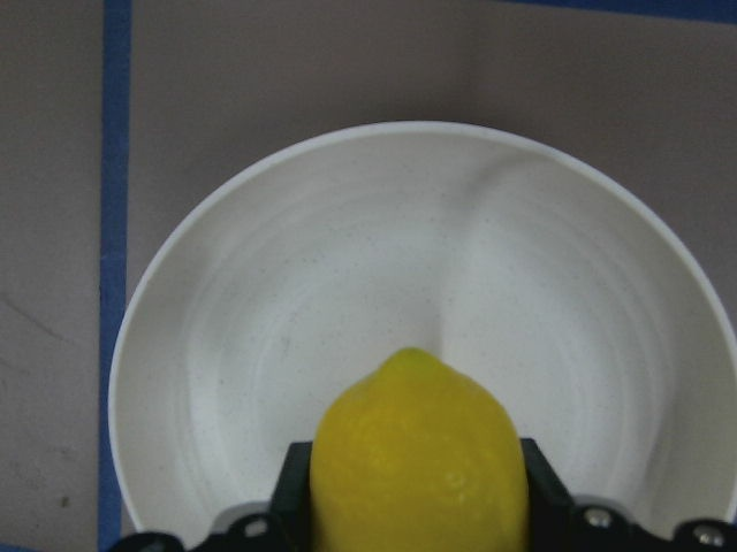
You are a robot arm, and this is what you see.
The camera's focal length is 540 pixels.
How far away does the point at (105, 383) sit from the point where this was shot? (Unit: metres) I'd estimate 0.205 m.
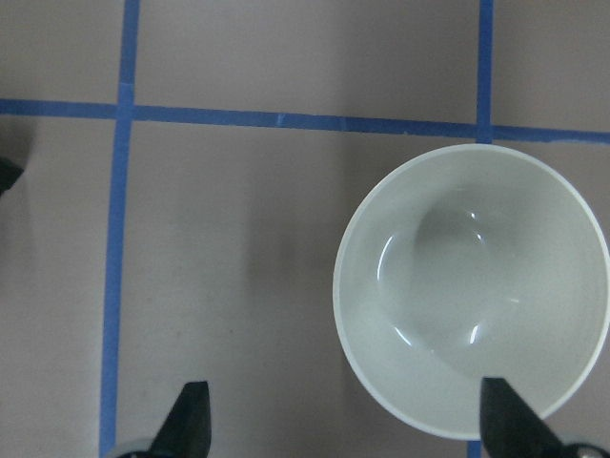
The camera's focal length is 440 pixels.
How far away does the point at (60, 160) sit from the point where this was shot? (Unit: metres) I'd estimate 0.267 m.
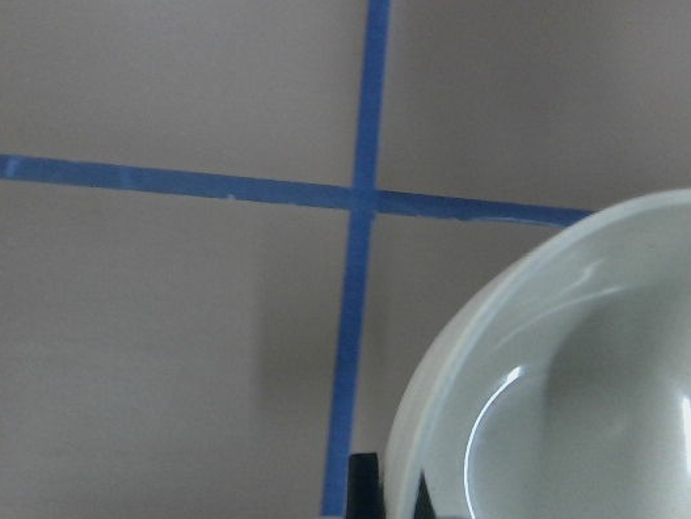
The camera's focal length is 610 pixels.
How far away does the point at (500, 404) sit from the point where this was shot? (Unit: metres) I'd estimate 0.198 m.
